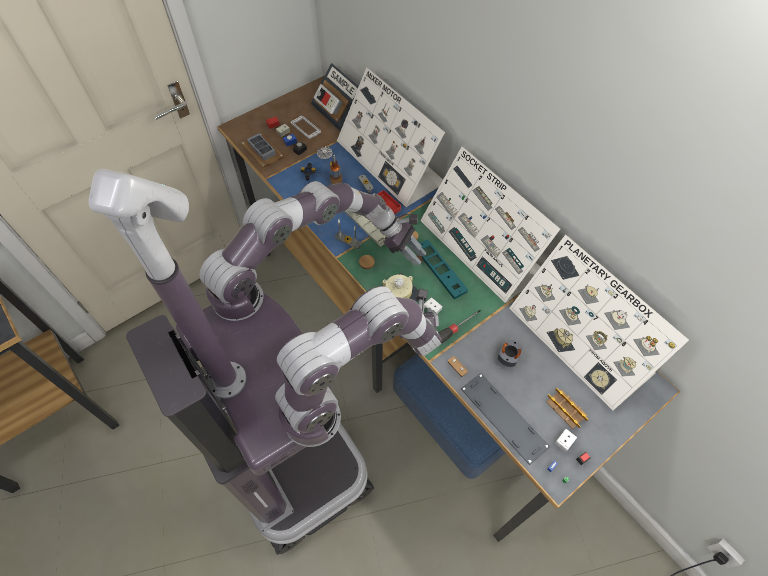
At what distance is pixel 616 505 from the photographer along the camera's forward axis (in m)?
2.25

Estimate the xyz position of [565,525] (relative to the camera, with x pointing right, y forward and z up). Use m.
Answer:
(0.723, 2.208, -0.946)

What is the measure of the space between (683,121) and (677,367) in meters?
0.74

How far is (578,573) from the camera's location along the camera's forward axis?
2.12 metres

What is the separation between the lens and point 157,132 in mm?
2082

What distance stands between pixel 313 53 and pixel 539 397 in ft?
5.36

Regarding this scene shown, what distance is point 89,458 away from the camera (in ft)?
7.67

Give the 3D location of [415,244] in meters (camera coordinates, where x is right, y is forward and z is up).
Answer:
(0.099, 1.738, 0.136)

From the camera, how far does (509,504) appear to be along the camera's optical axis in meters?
2.25

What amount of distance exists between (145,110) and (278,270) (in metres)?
1.06

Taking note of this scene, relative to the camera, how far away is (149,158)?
2139 mm

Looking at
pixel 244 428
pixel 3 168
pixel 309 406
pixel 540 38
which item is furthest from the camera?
pixel 3 168

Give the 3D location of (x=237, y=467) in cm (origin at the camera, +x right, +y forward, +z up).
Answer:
(-37.9, 143.4, -46.4)

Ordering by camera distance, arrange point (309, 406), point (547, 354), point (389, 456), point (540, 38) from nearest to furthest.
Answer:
point (309, 406), point (540, 38), point (547, 354), point (389, 456)

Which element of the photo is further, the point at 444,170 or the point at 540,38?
the point at 444,170

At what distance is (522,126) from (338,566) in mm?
1718

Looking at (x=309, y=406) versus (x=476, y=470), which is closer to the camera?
(x=309, y=406)

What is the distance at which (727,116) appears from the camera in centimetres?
108.5

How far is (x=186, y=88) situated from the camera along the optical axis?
2033 mm

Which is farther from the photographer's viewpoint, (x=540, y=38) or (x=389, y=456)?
(x=389, y=456)

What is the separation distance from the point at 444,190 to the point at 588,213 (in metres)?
0.49

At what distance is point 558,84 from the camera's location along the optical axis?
138.1 centimetres

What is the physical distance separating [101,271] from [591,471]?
206.3 centimetres
